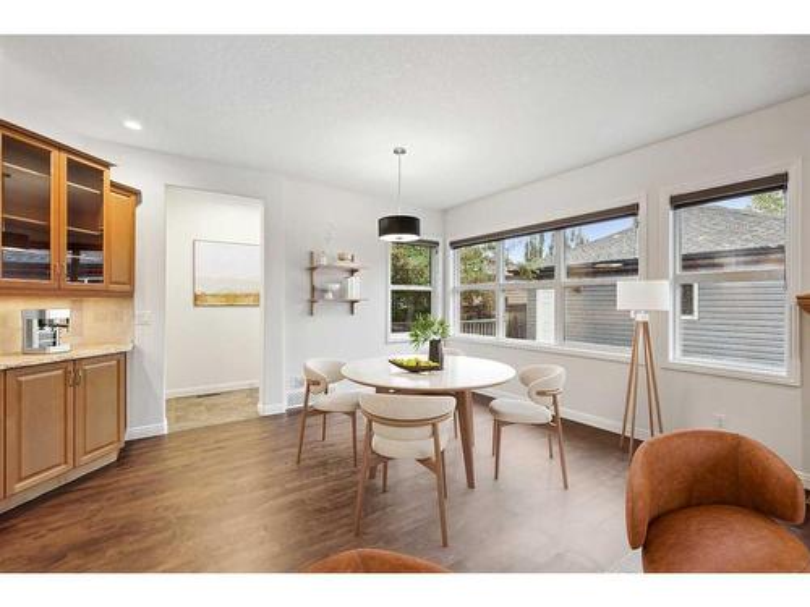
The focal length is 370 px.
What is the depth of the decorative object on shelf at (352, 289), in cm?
458.6
